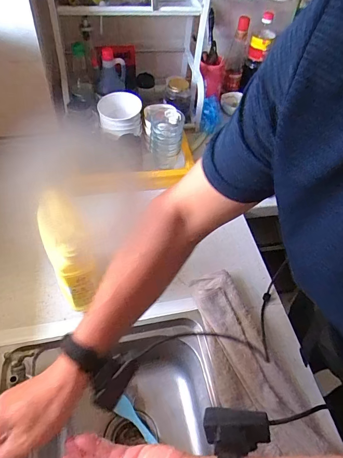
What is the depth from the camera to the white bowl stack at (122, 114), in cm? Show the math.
Edges: (118, 91), (118, 137)
Physical size parallel to the image plane ≈ 11.7 cm
Size in the image = 137 - 91 = 46 px
Focal length ≈ 330 px
Depth = focal length × physical size / size in the image = 330 × 11.7 / 46 = 83.9 cm
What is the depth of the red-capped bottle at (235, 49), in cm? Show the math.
Edges: (244, 15), (228, 92)
Physical size parallel to the image plane ≈ 25.4 cm
Size in the image = √((244 - 228)² + (92 - 15)²) = 79 px
Depth = focal length × physical size / size in the image = 330 × 25.4 / 79 = 106.1 cm
